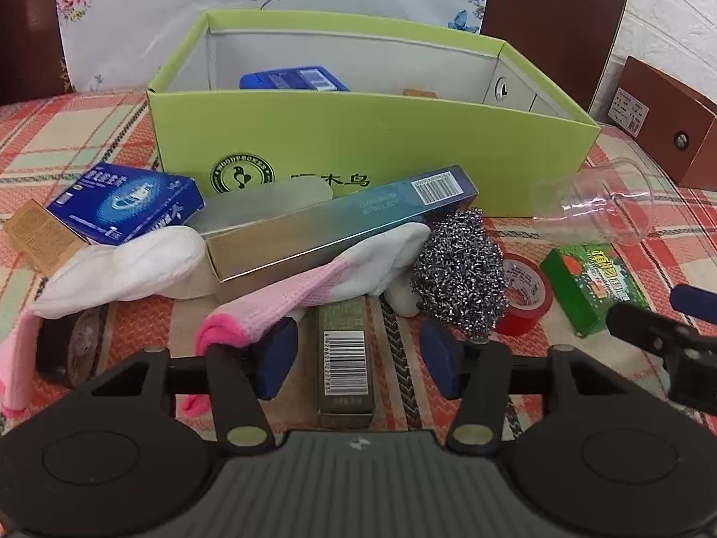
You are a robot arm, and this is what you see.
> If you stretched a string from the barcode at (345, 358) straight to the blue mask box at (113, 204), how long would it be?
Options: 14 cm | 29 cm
14 cm
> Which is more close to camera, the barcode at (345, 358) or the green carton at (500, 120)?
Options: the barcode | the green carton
the barcode
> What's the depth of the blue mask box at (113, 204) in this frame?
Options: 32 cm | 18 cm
18 cm
